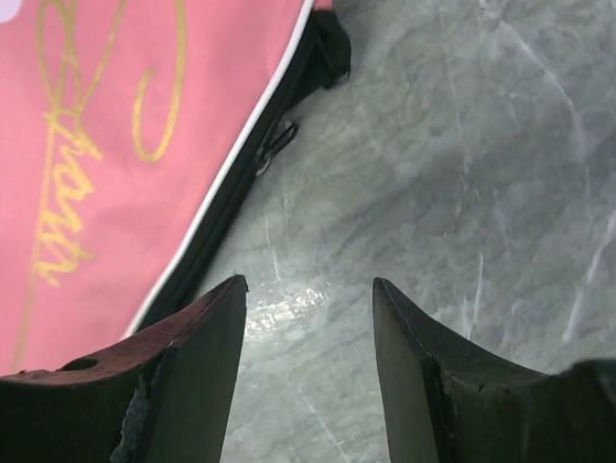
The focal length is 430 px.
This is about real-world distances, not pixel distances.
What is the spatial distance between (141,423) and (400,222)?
5.63 inches

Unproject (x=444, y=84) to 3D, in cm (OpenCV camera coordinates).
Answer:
(5.6, -6.0, 17.4)

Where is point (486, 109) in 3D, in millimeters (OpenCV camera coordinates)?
(73, -50, 175)

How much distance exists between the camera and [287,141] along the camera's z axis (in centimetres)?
18.8

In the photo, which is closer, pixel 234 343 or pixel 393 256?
pixel 234 343

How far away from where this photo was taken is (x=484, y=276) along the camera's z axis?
0.190m

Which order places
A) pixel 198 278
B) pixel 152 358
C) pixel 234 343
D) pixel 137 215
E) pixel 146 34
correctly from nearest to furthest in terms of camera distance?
pixel 152 358
pixel 234 343
pixel 146 34
pixel 137 215
pixel 198 278

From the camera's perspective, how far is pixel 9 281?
7.54 inches

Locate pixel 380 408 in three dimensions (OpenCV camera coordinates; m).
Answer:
(0.036, 0.087, 0.211)

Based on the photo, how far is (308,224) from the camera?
19.5 centimetres

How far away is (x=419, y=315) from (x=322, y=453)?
0.496 feet

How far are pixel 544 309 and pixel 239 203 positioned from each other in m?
0.145

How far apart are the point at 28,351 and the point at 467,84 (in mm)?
230

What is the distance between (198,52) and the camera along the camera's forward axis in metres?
0.153

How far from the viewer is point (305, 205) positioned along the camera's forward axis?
19.3 cm

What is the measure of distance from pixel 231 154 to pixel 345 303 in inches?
3.36

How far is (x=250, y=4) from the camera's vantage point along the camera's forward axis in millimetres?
148

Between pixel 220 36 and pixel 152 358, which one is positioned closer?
pixel 152 358

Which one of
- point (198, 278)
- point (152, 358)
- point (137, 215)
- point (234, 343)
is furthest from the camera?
point (198, 278)

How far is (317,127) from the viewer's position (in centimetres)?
18.5

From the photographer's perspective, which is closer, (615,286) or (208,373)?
(208,373)

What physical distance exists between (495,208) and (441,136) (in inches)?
1.54

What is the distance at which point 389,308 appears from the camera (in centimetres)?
11.1
